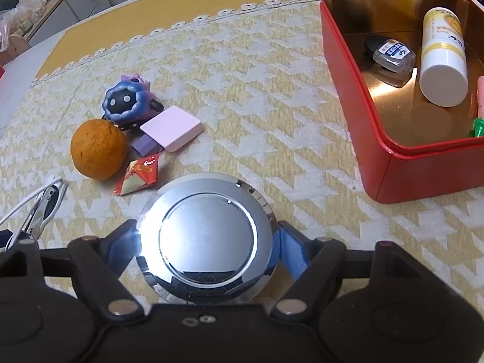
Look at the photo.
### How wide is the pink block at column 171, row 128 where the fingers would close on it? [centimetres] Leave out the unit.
4.0

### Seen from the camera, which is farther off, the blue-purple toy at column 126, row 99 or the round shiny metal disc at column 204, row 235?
blue-purple toy

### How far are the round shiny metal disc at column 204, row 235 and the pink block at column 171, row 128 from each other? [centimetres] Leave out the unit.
14.0

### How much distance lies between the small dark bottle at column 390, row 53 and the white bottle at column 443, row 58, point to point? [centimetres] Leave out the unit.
5.7

